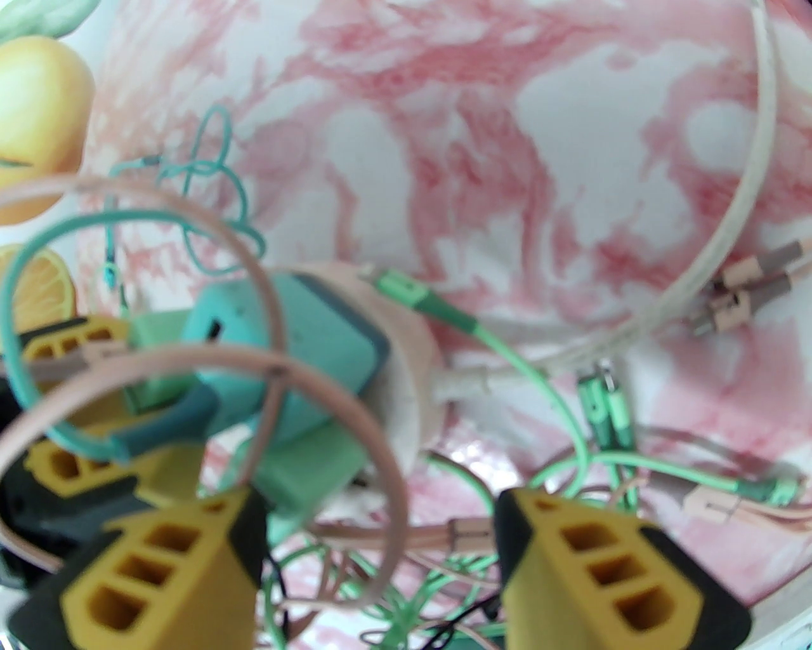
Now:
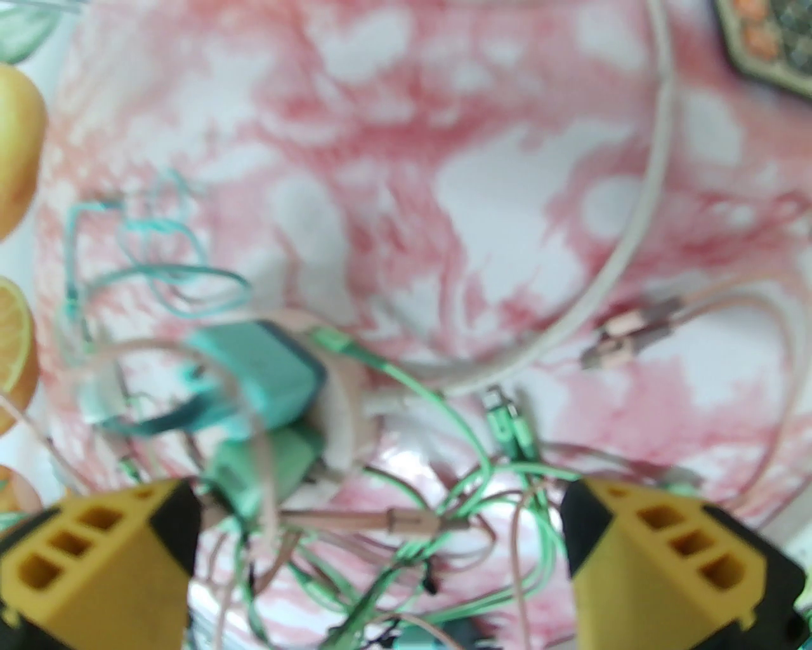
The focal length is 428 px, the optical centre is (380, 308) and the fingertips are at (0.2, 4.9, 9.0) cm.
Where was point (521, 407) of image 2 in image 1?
[619, 379]
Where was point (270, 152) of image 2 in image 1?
[323, 85]
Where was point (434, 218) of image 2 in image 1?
[514, 144]
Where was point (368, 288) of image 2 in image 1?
[436, 229]
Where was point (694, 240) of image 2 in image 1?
[803, 181]
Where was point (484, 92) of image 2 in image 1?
[564, 7]
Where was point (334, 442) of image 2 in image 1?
[395, 435]
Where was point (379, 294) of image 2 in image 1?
[448, 236]
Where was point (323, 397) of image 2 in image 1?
[384, 378]
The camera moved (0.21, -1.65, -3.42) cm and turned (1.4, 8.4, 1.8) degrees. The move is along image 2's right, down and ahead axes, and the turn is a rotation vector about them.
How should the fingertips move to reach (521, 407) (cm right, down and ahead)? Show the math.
Same point in image 1: (619, 379)
Lens distortion: small
With the camera's turn undone = (619, 379) rotated by (-1.4, -8.4, -1.8) degrees = (545, 379)
Shift in y = 379 - 407 = -28 px
Pixels from centre = 379 - 308 = 71 px
Depth = (focal length * move down - pixels from centre * move ahead) / shift = (428 * (-1.65) - 71 * (-3.42)) / (-28) = (-706.2 - (-242.82)) / (-28) = -463.38 / (-28) = 16.5 cm
Right of the camera: about 5.8 cm
Down from the camera: about 4.1 cm
Offset = (right, down, depth) - fingertips = (5.8, 4.1, 16.5) - (0.2, 4.9, 9.0) = (5.6, -0.8, 7.5) cm
Between the fingers? no
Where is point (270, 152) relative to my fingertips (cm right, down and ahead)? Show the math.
Same point in image 1: (323, 85)
Lens distortion: too large to triangulate
Estimated depth: about 20.5 cm
Right of the camera: about -5.7 cm
Down from the camera: about -8.1 cm
Offset = (right, down, depth) - fingertips = (-5.7, -8.1, 20.5) - (0.2, 4.9, 9.0) = (-5.9, -13.0, 11.5) cm
Between the fingers? no
